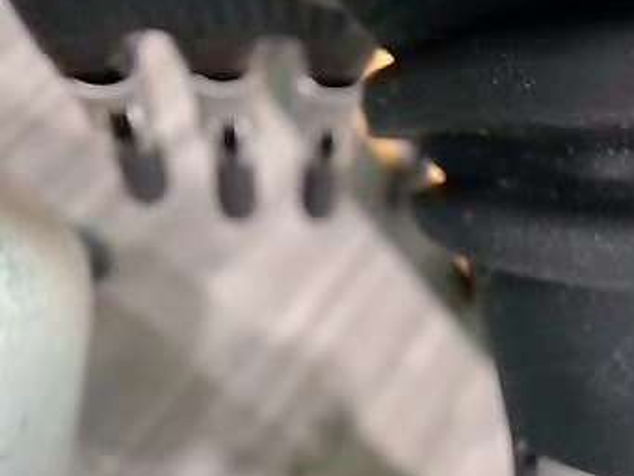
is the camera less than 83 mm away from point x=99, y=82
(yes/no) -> No.
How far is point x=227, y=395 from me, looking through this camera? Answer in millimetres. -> It's 579 mm away.
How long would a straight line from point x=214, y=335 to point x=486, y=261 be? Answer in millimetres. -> The distance is about 534 mm.
